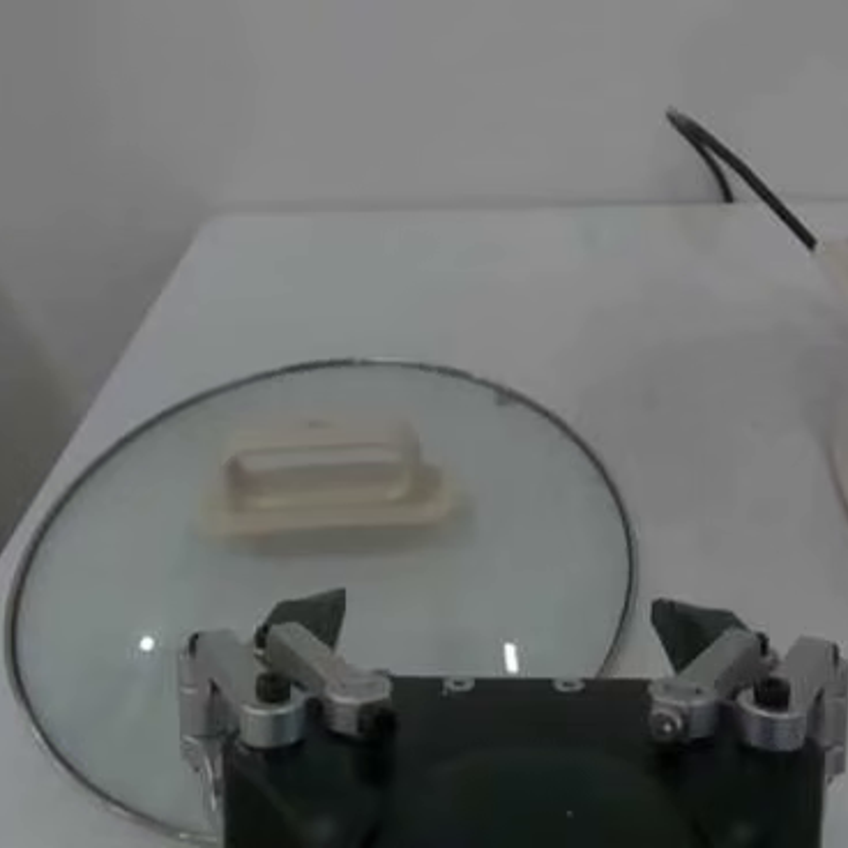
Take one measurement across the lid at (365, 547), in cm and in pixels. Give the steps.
Physical size: about 28.0 cm
Endpoints: (16, 694), (592, 453)
Size in the image = sqrt((592 - 16)^2 + (694 - 453)^2) = 624 px
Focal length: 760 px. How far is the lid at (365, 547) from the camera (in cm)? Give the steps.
Depth = focal length * physical size / size in the image = 760 * 28.0 / 624 = 34.1 cm
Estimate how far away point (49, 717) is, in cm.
28.6
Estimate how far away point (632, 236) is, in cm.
59.8
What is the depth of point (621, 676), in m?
0.304
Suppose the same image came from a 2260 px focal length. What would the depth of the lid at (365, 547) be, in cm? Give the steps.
Depth = focal length * physical size / size in the image = 2260 * 28.0 / 624 = 101.4 cm
